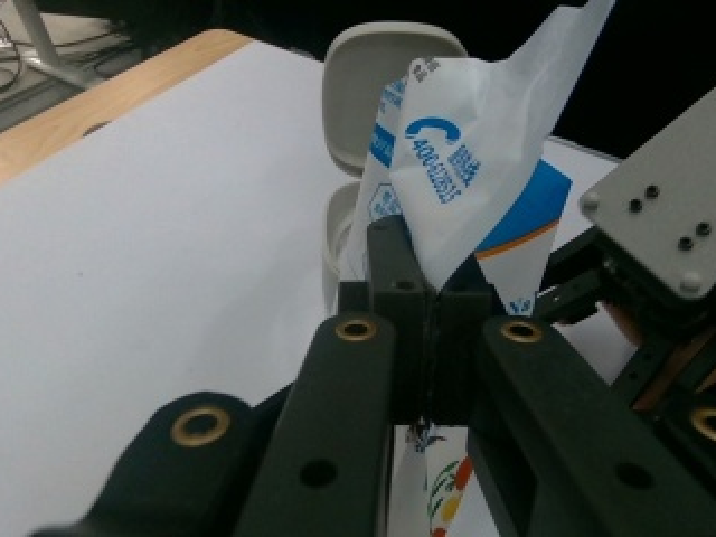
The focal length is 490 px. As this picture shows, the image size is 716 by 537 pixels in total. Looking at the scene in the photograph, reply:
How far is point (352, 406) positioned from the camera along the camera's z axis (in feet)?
0.20

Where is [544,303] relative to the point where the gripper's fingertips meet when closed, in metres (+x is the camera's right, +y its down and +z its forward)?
(0.077, 0.015, 0.123)

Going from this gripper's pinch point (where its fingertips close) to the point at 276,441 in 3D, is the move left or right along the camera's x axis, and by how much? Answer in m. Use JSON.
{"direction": "left", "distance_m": 0.024}

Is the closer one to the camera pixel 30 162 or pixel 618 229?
pixel 618 229

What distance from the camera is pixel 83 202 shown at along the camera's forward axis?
0.40 metres

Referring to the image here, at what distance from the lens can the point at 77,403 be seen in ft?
0.94

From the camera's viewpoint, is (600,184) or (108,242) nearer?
(600,184)

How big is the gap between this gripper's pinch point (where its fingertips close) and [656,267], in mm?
103

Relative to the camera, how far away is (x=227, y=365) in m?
0.31

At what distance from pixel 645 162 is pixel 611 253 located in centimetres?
3.6

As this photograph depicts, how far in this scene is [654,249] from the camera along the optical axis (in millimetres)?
164

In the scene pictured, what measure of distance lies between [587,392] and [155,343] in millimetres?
300

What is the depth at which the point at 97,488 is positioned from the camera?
257mm

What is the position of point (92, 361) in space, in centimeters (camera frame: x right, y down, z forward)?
(-16.3, 5.7, 30.5)

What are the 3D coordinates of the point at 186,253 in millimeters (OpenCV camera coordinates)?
(-126, -11, 366)

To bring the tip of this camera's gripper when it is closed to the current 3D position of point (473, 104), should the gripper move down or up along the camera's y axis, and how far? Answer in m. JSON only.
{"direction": "up", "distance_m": 0.038}

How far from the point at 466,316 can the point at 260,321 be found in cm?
25.9

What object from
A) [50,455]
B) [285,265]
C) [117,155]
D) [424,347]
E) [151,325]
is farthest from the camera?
[117,155]

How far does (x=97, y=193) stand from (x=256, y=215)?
134 mm

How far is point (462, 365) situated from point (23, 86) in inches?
81.87

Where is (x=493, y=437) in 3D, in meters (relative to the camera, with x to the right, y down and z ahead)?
(0.022, 0.028, 0.079)

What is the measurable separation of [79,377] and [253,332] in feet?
0.34

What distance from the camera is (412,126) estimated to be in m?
0.12

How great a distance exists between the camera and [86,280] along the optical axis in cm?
34.7

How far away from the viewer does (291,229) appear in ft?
1.27

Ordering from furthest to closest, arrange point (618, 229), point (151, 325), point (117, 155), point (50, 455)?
point (117, 155) → point (151, 325) → point (50, 455) → point (618, 229)

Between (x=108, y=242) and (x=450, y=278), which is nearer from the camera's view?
(x=450, y=278)
